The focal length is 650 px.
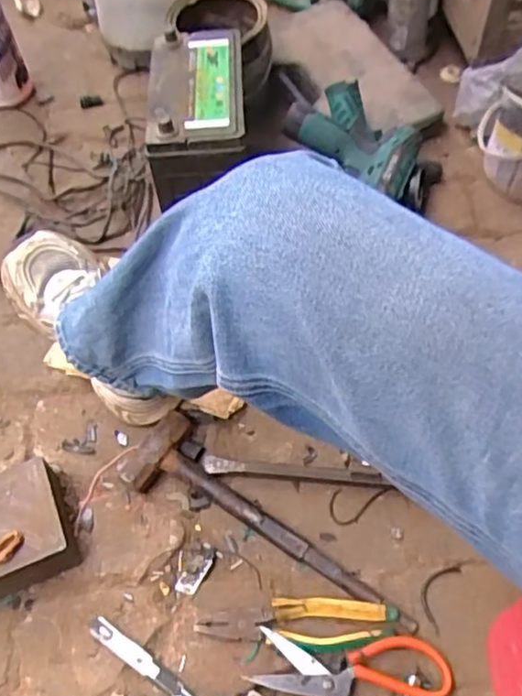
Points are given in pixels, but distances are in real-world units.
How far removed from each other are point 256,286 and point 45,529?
17.44 inches

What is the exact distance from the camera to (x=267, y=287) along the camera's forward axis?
1.153ft

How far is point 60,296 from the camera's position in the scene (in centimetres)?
68.9

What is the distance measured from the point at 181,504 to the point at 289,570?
142 millimetres

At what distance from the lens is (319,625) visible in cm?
65.6

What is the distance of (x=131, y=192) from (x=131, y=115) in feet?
0.496

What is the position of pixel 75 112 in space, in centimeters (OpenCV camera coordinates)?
(-28.3, -36.0, 98.6)

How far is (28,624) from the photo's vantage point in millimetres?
670

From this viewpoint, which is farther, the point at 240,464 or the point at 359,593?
the point at 240,464

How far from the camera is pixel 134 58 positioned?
0.986 m

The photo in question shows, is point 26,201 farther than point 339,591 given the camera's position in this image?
Yes

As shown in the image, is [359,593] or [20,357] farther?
[20,357]

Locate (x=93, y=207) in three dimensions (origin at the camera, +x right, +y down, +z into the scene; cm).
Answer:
(-23.6, -19.8, 91.0)

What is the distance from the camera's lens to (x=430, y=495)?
0.398 m

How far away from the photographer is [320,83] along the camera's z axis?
101.2cm

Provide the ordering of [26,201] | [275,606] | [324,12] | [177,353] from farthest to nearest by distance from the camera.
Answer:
[324,12]
[26,201]
[275,606]
[177,353]

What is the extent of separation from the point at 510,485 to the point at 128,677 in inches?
18.13

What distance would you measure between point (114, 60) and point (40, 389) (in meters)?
0.544

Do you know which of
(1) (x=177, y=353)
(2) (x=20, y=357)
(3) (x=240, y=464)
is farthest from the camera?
(2) (x=20, y=357)

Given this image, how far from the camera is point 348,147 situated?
0.875 meters

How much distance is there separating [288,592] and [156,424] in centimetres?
24.4

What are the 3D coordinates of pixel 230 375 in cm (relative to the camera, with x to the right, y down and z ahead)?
(-1.8, 1.6, 38.7)

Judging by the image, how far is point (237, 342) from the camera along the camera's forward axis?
0.377 metres
